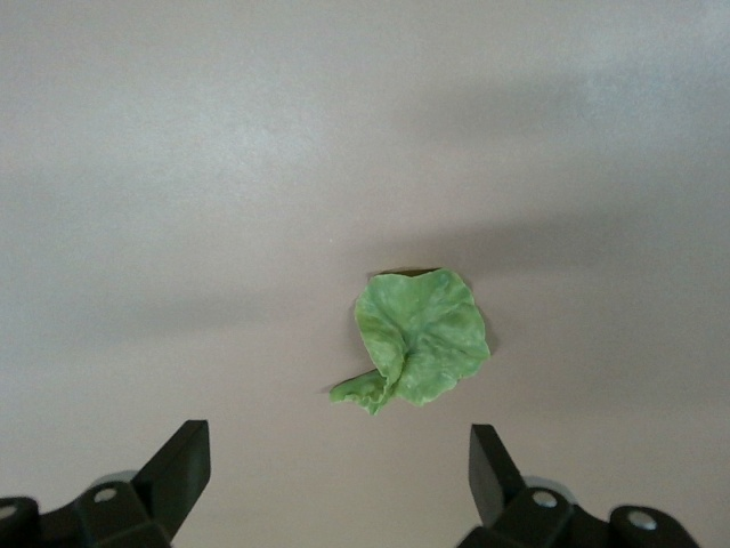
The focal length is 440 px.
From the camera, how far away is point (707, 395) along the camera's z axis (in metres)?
0.35

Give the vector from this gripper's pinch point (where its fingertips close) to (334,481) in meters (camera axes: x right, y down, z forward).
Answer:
(-0.021, 0.124, 0.241)

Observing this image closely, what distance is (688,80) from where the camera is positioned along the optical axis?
0.933 feet

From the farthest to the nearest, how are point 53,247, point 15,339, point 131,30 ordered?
point 15,339, point 53,247, point 131,30

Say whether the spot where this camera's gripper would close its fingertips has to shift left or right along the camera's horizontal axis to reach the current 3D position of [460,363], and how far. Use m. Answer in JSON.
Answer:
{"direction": "right", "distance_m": 0.083}

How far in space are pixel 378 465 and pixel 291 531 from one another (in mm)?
119

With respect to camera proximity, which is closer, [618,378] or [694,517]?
[618,378]

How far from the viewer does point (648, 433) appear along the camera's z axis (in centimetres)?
36.9

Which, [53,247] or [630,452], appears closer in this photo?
[53,247]

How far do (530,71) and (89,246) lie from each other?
1.145 feet

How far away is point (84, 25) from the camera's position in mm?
295

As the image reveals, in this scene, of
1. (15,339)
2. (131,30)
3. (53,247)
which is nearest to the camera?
(131,30)

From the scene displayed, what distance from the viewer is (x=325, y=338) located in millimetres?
360

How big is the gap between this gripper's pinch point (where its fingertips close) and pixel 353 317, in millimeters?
191

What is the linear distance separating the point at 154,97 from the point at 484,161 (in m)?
0.23

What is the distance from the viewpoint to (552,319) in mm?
343

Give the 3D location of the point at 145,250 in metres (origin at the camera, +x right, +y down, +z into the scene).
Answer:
(-0.174, -0.022, 0.344)

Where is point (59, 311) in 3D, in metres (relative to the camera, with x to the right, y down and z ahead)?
(-0.257, 0.027, 0.365)

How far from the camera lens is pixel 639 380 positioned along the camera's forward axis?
0.35 meters

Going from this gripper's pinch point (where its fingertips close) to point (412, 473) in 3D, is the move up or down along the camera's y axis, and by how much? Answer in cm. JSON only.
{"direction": "down", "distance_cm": 11.3}

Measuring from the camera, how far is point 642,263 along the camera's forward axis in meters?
0.32

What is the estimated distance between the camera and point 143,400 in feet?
1.27

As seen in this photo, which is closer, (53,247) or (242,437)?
(53,247)

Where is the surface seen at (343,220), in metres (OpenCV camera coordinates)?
(-0.018, -0.043, 0.328)

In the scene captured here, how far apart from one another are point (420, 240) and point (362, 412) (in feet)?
0.52

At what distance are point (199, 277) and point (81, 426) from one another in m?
0.20

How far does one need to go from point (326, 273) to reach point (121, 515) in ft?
0.83
